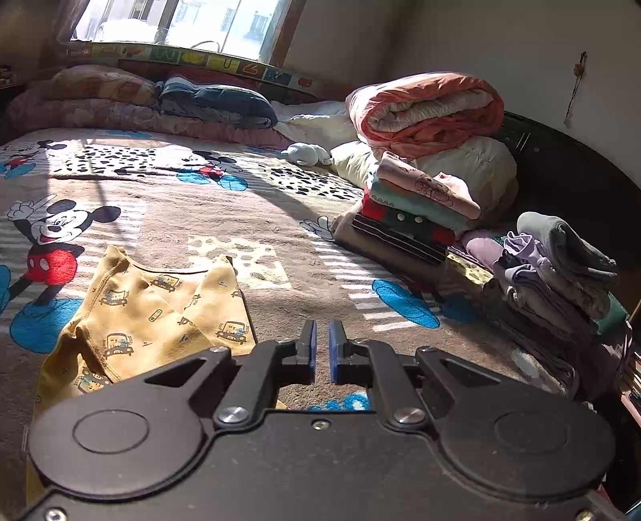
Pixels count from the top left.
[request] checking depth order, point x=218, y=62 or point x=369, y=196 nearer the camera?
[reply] Comparing point x=218, y=62 and point x=369, y=196, the smaller distance from the camera belongs to point x=369, y=196.
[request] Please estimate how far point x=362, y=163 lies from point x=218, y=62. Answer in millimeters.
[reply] Point x=362, y=163 and point x=218, y=62 sit about 1068 millimeters from each other.
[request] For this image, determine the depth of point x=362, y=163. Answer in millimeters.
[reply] Looking through the camera, point x=362, y=163 is about 1059 millimeters away.
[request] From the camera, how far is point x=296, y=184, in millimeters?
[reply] The z-distance from the camera to point x=296, y=184 is 842 millimeters.
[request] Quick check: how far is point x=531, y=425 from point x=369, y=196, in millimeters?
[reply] The vector from point x=531, y=425 to point x=369, y=196 has a length of 523 millimeters.
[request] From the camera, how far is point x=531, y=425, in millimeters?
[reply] The estimated depth of point x=531, y=425 from the camera is 48 millimeters.
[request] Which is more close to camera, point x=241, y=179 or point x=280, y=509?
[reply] Between point x=280, y=509 and point x=241, y=179, the nearer to the camera turns out to be point x=280, y=509.
